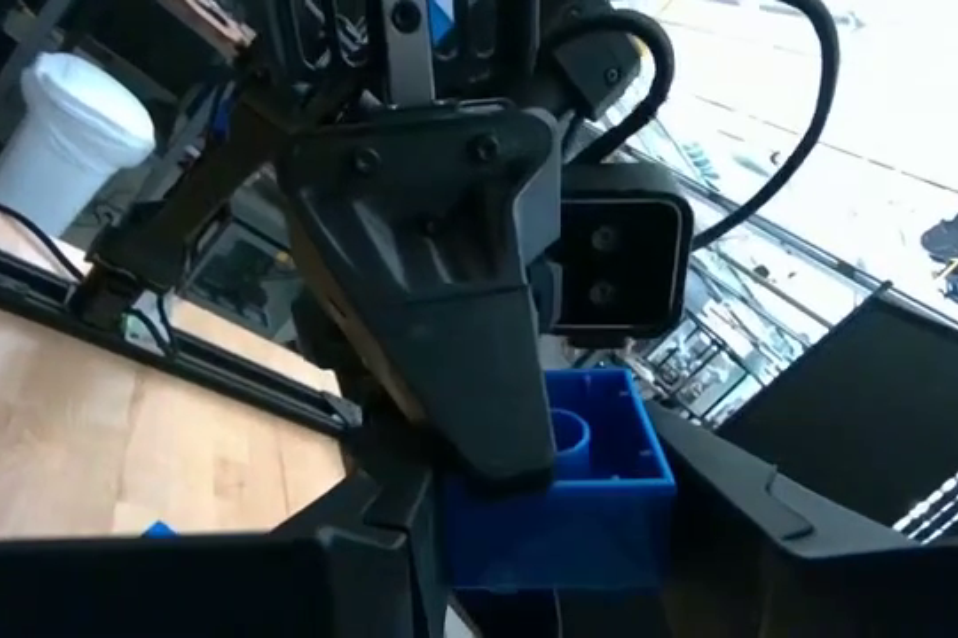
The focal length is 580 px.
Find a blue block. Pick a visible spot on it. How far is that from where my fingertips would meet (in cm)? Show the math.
Where the fingertips would meet: pixel (550, 421), depth: about 10.9 cm
Blue block: pixel (579, 537), depth: about 8.2 cm
Forward = object depth - fingertip depth = 8.2 - 10.9 = -2.7 cm
Right of the fingertips: about 0.2 cm
Down from the fingertips: about 1.2 cm
Distance = sqrt(forward^2 + right^2 + down^2) = sqrt((-2.7)^2 + 0.2^2 + 1.2^2) = 3.0 cm
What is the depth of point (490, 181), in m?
0.119
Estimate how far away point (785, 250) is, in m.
4.013
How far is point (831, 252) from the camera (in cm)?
363.6
